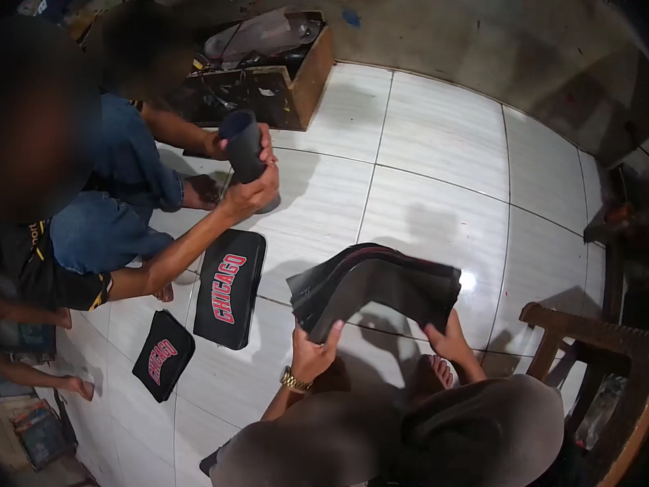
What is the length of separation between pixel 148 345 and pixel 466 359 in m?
0.83

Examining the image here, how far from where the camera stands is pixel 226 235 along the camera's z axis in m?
0.61

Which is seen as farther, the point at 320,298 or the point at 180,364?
the point at 180,364

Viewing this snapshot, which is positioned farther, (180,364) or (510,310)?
(180,364)

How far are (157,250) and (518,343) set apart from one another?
95.3 centimetres

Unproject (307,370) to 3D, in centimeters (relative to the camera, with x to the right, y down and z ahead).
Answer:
(-2.7, 20.6, 36.9)

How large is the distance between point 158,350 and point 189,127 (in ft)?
2.04

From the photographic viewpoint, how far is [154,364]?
0.57 m

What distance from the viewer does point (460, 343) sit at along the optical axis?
1.181ft

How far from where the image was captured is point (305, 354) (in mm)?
370

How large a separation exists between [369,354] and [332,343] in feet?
0.68

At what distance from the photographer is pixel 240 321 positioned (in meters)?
0.57

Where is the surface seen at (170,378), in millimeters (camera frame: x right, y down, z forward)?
(-463, 408, 570)

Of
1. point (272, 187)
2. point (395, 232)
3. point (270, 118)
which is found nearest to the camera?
point (272, 187)

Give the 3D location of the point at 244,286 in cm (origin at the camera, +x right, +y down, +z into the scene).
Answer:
(-19.3, 10.4, 57.4)

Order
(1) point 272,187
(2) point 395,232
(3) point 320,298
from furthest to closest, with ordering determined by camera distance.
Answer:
1. (2) point 395,232
2. (1) point 272,187
3. (3) point 320,298

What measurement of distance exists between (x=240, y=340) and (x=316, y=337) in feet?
0.91

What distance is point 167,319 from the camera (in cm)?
59.4

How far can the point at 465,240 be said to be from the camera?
1.815ft

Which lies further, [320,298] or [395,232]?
[395,232]

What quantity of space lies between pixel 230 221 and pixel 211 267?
16.5 cm

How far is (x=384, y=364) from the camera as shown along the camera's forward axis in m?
0.53

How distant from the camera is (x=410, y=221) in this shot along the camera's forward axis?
57.2cm
